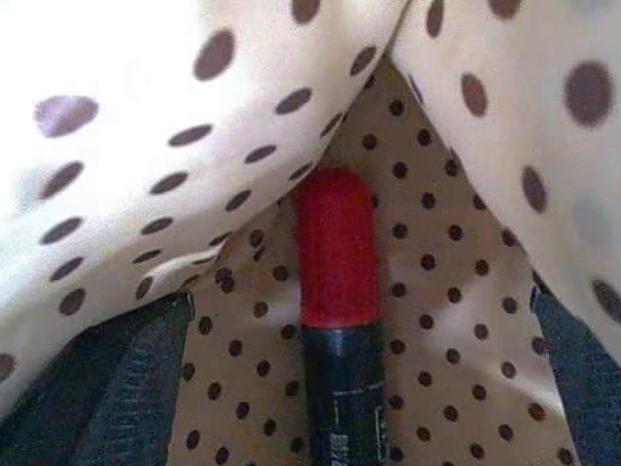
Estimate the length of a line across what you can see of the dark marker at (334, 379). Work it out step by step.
Real size ~ 1.7 cm
Edges: (306, 381), (383, 378)
Apparent size = sqrt((383 - 306)**2 + (381 - 378)**2) = 77 px
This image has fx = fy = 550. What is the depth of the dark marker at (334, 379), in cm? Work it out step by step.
Depth = focal length * real size / apparent size = 550 * 1.7 / 77 = 12.1 cm
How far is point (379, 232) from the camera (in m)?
0.13
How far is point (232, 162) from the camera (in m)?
0.07
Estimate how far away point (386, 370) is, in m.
0.14
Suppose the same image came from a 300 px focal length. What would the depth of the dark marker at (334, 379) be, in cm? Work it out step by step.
Depth = focal length * real size / apparent size = 300 * 1.7 / 77 = 6.6 cm
